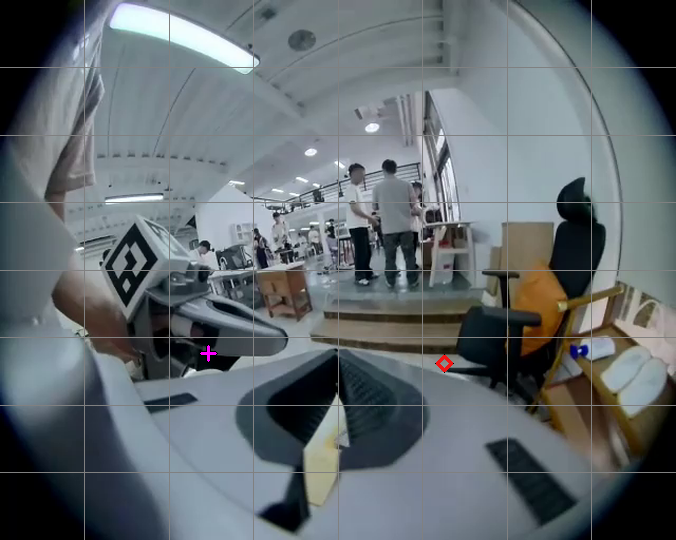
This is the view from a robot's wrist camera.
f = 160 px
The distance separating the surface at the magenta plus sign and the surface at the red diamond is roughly 4.6 feet.
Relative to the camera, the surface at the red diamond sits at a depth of 3.3 feet.
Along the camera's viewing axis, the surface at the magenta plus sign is 0.4 feet out.
